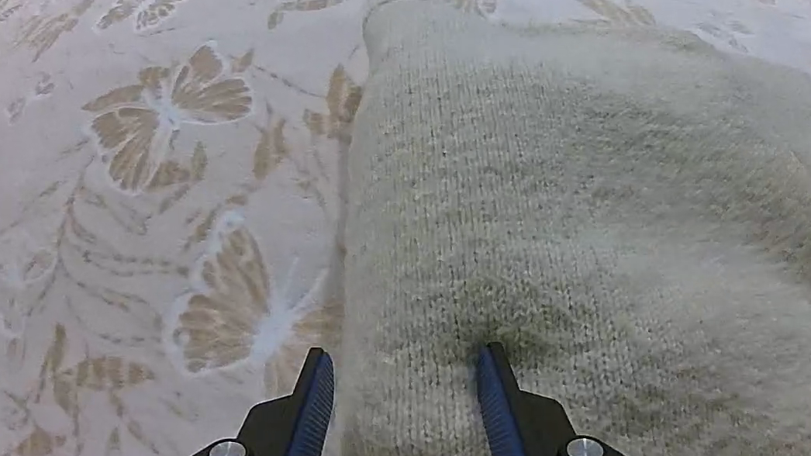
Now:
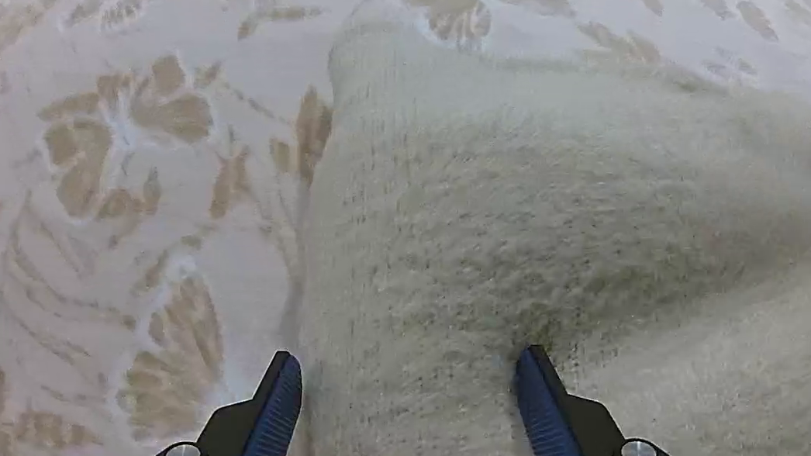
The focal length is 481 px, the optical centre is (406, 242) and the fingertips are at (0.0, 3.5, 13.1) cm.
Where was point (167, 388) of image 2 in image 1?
[218, 323]
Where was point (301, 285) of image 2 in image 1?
[339, 226]
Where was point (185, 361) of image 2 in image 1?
[235, 299]
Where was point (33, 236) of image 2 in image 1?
[88, 209]
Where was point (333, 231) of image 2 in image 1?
[366, 181]
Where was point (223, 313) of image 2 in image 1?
[268, 256]
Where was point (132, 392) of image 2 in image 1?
[186, 330]
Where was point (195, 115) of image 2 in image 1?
[234, 96]
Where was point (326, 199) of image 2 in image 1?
[359, 156]
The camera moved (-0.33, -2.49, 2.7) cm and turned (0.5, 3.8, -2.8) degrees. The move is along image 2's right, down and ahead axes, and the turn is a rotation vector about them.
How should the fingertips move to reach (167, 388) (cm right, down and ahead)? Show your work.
In image 1: (218, 323)
Lens distortion: too large to triangulate
Estimated depth ≈ 17.0 cm
Right of the camera ≈ -9.6 cm
Down from the camera ≈ 5.9 cm
Offset = (right, down, depth) - fingertips = (-9.6, 5.9, 17.0) - (0.0, 3.5, 13.1) = (-9.6, 2.4, 3.9) cm
Between the fingers? no
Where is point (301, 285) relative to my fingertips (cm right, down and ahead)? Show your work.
In image 1: (339, 226)
Lens distortion: small
Corrected for the turn = (339, 226) rotated by (-0.5, -3.8, 2.8) degrees = (307, 226)
Disparity in y = 226 - 285 = -59 px
Pixels from centre = 226 - 242 = -16 px
Depth = (focal length * move down - pixels from centre * move ahead) / disparity = (481 * (-2.49) - (-16) * 2.7) / (-59) = (-1197.69 - (-43.2)) / (-59) = -1154.49 / (-59) = 19.6 cm
Right of the camera = (x - centre x) * depth / focal length = (301 - 406) * 19.6 / 481 = -4.3 cm
Down from the camera = (y - centre y) * depth / focal length = (285 - 242) * 19.6 / 481 = 1.8 cm
Offset = (right, down, depth) - fingertips = (-4.3, 1.8, 19.6) - (0.0, 3.5, 13.1) = (-4.3, -1.7, 6.5) cm
Between the fingers? no
